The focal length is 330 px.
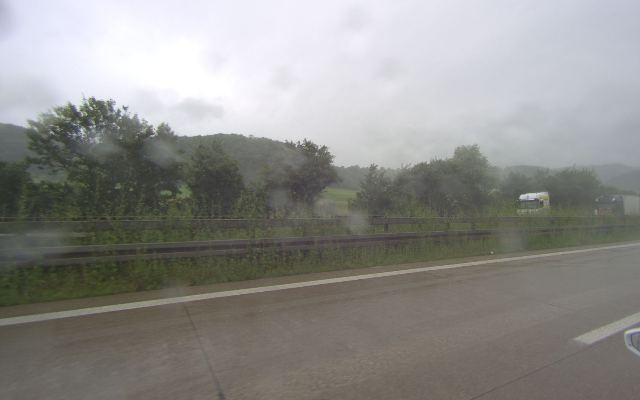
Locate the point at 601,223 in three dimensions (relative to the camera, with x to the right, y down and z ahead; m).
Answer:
(13.63, 1.00, 16.06)

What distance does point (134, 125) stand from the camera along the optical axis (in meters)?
26.9

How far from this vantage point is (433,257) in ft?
30.3

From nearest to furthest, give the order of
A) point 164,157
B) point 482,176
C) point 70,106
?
point 70,106
point 164,157
point 482,176

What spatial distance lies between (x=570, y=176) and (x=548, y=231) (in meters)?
65.9

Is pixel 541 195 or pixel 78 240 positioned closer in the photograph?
pixel 78 240

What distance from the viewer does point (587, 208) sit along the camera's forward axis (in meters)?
15.7

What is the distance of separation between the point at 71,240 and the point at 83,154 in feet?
75.5

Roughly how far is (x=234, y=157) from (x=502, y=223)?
2399 cm

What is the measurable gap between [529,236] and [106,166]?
26540 millimetres

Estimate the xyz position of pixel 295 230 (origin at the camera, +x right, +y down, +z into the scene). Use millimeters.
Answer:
(-662, 649, 7918)

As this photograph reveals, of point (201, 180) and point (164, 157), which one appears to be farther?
point (201, 180)

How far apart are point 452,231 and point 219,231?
7.03 m

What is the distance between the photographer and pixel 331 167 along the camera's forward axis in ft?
113

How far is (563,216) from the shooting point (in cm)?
1452

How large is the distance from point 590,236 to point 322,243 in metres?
13.6

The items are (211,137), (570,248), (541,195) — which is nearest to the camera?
(570,248)

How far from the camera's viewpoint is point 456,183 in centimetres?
4556

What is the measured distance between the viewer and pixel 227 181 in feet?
101

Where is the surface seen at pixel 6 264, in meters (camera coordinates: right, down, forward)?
(-4.79, 0.90, 4.97)

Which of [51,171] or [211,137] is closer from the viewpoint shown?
[51,171]

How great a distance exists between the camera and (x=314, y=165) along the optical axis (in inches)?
1317

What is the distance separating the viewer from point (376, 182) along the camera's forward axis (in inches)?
1621
